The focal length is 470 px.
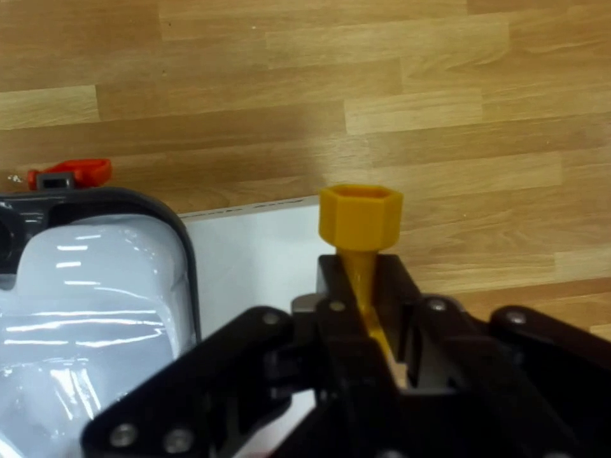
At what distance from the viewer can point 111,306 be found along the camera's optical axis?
7.70 inches

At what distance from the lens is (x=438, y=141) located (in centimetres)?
36.4

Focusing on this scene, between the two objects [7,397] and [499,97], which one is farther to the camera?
[499,97]

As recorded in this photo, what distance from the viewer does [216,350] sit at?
0.106 m

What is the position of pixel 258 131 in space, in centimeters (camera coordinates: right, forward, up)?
(-3.5, 34.9, 7.3)

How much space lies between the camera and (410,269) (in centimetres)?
37.0

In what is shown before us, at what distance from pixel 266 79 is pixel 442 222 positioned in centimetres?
17.3

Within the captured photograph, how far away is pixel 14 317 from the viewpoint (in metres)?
0.204

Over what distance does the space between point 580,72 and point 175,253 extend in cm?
34.3

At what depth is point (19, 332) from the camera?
21.7cm

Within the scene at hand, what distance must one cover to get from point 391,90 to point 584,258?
0.204m

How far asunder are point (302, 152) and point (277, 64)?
6.7cm

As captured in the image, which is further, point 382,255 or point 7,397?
point 7,397

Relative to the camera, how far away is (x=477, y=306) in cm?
37.7

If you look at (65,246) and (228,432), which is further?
(65,246)

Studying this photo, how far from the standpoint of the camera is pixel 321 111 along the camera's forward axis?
35.3 centimetres

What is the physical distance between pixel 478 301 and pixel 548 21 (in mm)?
219

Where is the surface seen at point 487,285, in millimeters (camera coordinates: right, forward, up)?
(143, 377, -45)

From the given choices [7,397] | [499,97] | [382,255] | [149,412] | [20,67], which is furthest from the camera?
[499,97]

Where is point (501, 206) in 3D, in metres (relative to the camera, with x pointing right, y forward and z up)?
(0.152, 0.374, 0.018)

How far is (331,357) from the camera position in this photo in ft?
0.324

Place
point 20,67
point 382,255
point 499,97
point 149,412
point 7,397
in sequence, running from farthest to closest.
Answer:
point 499,97
point 20,67
point 7,397
point 382,255
point 149,412

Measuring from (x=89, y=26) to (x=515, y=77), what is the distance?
0.319 metres
